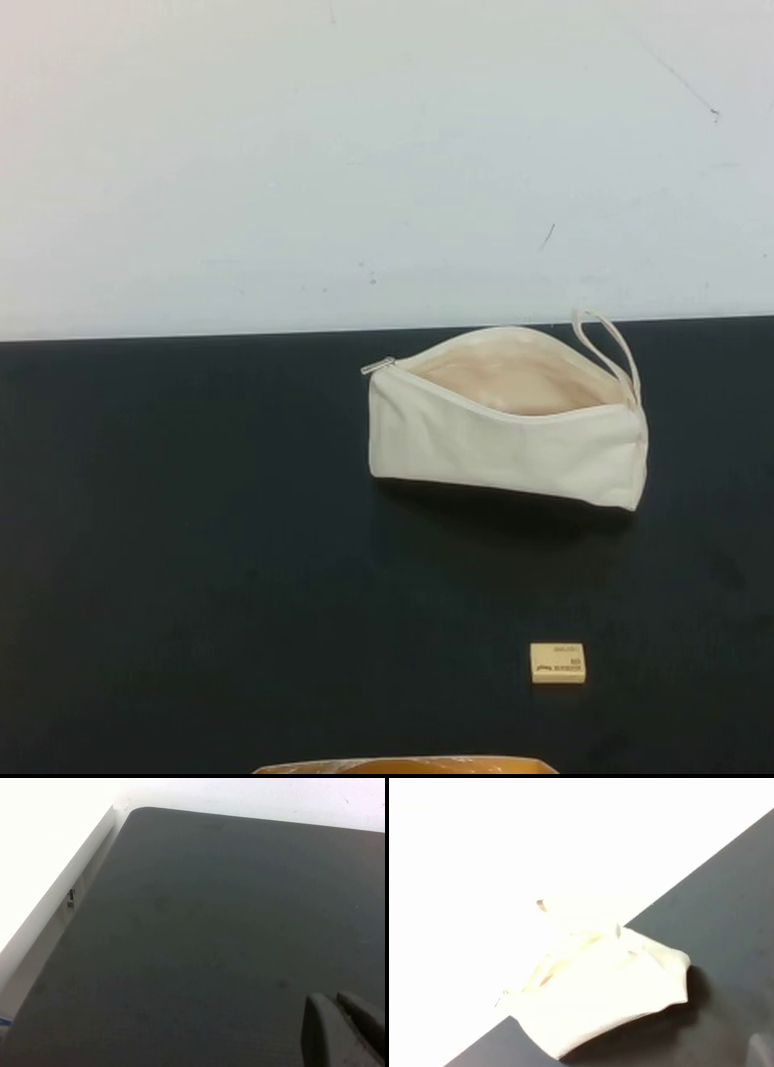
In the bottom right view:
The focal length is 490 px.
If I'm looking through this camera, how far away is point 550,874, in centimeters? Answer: 64.6 centimeters
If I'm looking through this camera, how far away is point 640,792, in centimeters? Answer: 58.5 centimeters
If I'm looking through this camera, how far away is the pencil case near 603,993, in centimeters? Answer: 48.6 centimeters
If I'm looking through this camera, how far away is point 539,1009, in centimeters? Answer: 52.5 centimeters
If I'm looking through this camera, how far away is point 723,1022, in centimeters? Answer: 40.9 centimeters
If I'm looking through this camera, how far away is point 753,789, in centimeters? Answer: 58.0 centimeters
